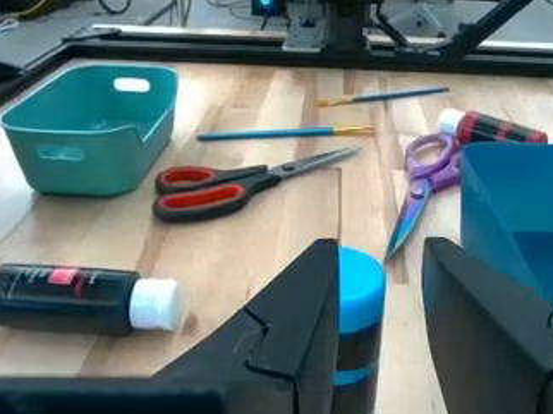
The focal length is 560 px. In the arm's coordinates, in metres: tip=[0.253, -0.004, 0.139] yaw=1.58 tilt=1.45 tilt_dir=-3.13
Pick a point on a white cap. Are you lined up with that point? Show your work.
White cap: pixel (153, 296)
Where the gripper would land if lowered straight down: below the image
Gap right in the image ≈ -0.102 m
Gap up in the image ≈ 0.139 m
Image right, in the arm's axes = (cos(yaw), sin(yaw)) = (cos(1.58), sin(1.58)) = (-0.009, 1.000)
Image up, in the arm's axes = (-sin(yaw), cos(yaw)) = (-1.000, -0.009)
Move = gap right × image right + gap up × image up = -0.102 × (-0.009, 1.000) + 0.139 × (-1.000, -0.009) = (-0.138, -0.103) m
New position = tip + move = (0.253, -0.004) + (-0.138, -0.103) = (0.115, -0.107) m
Length of the move = √((-0.138)² + (-0.103)²) = 0.172 m
Lined up (within 0.02 m)? 0.172 ≥ 0.02, so no
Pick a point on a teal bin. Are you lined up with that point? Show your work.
Teal bin: pixel (100, 150)
Where the gripper would land if lowered straight down: below the image
Gap right in the image ≈ -0.176 m
Gap up in the image ≈ 0.270 m
Image right, in the arm's axes = (cos(yaw), sin(yaw)) = (cos(1.58), sin(1.58)) = (-0.009, 1.000)
Image up, in the arm's axes = (-sin(yaw), cos(yaw)) = (-1.000, -0.009)
Move = gap right × image right + gap up × image up = -0.176 × (-0.009, 1.000) + 0.270 × (-1.000, -0.009) = (-0.268, -0.178) m
New position = tip + move = (0.253, -0.004) + (-0.268, -0.178) = (-0.015, -0.182) m
Length of the move = √((-0.268)² + (-0.178)²) = 0.322 m
Lined up (within 0.02 m)? 0.322 ≥ 0.02, so no
